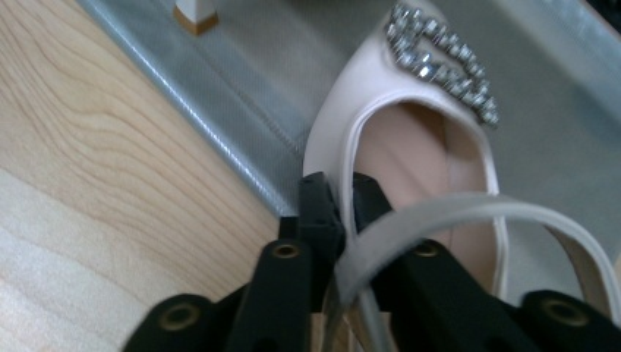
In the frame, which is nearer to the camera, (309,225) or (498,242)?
(309,225)

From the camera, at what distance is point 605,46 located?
23.0cm

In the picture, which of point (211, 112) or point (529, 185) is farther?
point (529, 185)

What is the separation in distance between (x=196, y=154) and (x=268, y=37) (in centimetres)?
7.2

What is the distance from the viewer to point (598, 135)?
207 millimetres

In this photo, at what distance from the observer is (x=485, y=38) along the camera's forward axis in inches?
8.07

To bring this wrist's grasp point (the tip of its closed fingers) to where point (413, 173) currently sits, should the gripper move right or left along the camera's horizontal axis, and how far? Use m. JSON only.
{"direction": "right", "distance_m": 0.043}

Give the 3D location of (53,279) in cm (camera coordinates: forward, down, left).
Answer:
(11.3, 3.7, 9.1)

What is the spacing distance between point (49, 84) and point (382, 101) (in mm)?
135

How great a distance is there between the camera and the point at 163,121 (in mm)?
139

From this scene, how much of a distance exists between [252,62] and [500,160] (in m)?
0.146

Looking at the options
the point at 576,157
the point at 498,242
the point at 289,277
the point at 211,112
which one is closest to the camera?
the point at 289,277

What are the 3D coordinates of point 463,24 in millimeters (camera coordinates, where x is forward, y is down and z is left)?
(204, -98, -99)

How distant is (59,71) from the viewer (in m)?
0.133

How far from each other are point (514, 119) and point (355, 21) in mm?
113

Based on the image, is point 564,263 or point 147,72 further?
point 564,263

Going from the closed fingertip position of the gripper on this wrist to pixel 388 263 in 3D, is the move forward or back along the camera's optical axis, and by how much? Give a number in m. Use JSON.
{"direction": "back", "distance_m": 0.042}

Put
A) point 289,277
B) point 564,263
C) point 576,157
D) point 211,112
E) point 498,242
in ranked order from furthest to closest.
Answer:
1. point 576,157
2. point 564,263
3. point 211,112
4. point 498,242
5. point 289,277

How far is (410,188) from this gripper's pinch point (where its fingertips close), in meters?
0.062

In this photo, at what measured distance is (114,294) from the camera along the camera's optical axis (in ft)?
0.381

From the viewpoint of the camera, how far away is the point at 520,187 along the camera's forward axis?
0.586 ft

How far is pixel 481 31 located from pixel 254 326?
0.229m

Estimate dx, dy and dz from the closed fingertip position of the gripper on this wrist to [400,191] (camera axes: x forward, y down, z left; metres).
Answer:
(0.044, 0.001, -0.036)

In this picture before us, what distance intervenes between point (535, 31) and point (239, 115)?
0.216 meters

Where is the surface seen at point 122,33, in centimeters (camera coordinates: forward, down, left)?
(13.9, -6.3, 8.3)

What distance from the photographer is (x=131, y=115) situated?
0.136 meters

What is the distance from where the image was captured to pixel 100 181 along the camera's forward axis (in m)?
0.125
